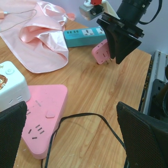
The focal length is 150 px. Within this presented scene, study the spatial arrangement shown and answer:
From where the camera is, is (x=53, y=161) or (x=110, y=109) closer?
(x=53, y=161)

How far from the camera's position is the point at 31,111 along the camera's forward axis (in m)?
0.252

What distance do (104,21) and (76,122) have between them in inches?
9.49

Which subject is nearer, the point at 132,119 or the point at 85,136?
the point at 132,119

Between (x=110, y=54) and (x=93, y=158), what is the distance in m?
0.275

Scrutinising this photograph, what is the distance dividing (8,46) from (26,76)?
0.127 metres

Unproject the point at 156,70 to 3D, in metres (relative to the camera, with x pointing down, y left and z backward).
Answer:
(-0.045, -0.246, -0.532)

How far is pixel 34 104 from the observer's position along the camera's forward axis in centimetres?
26.2

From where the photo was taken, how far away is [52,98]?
0.274m

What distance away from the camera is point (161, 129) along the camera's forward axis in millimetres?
82

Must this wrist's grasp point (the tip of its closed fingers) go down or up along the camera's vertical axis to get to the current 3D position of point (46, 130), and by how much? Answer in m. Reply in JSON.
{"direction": "down", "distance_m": 0.054}

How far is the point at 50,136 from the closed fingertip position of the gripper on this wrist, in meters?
0.111

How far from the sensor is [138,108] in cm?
37.8

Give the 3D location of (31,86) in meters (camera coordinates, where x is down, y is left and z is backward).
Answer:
(0.004, 0.102, -0.284)

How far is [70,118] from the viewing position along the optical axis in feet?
1.005

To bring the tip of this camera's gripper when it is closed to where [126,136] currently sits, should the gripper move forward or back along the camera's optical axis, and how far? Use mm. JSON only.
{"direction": "back", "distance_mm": 26}

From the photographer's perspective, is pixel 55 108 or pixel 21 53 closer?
pixel 55 108

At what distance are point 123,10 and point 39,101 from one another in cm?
26.6

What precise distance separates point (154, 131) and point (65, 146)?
0.212 meters

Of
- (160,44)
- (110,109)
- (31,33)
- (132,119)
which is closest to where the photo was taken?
(132,119)

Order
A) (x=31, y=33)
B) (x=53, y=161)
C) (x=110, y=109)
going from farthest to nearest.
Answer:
(x=31, y=33) → (x=110, y=109) → (x=53, y=161)

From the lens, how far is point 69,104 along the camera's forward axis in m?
0.330

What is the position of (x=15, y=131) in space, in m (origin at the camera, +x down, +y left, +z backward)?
(0.038, 0.055, -0.117)

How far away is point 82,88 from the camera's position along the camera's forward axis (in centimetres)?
37.5

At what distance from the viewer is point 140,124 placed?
9.8cm

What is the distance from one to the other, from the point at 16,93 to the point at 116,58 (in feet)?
0.901

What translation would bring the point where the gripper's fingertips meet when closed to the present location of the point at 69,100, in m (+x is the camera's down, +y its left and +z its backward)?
(0.017, 0.020, -0.190)
